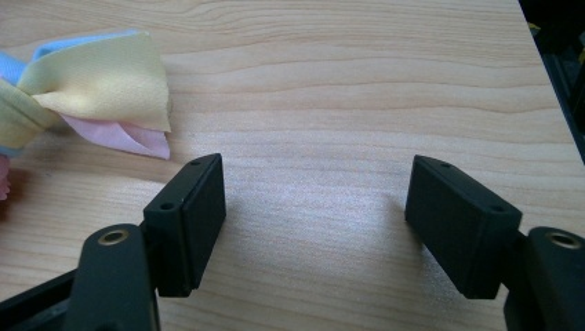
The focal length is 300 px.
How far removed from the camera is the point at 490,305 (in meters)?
0.088

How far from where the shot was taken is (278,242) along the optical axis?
0.100 m

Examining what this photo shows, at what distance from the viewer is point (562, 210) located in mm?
105

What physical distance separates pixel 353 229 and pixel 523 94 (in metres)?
0.101

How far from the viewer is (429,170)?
0.262 feet

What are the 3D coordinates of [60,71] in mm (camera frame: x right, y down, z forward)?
(-72, -29, 93)

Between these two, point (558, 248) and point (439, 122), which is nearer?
point (558, 248)

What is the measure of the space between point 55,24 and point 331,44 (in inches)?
5.59

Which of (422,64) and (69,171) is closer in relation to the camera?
(69,171)

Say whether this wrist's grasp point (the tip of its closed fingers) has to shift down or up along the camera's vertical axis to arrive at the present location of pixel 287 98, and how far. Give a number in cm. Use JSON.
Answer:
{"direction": "up", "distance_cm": 3.5}

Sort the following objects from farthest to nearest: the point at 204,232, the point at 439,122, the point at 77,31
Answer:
the point at 77,31 → the point at 439,122 → the point at 204,232

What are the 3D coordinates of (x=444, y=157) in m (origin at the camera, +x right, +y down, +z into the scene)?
(0.059, -0.003, 0.115)

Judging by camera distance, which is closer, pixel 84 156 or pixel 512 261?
pixel 512 261

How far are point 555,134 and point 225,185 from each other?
13.3 centimetres

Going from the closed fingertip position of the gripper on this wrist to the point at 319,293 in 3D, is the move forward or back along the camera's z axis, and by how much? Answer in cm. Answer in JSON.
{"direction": "back", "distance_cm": 2.0}

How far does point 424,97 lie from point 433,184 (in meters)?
0.066

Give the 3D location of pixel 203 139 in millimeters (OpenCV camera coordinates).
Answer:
(-35, -10, 120)

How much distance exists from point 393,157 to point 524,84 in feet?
0.248

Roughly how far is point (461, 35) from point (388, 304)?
5.29 inches

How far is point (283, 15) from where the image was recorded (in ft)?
0.513

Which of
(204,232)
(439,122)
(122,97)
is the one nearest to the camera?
(204,232)

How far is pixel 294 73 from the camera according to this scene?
0.137 meters

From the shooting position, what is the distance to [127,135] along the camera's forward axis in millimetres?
103

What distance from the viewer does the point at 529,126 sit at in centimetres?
12.3

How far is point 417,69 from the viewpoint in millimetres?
138

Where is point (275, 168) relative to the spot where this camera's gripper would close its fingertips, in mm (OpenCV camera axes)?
(-15, -5, 1)

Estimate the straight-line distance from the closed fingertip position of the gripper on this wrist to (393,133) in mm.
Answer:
39
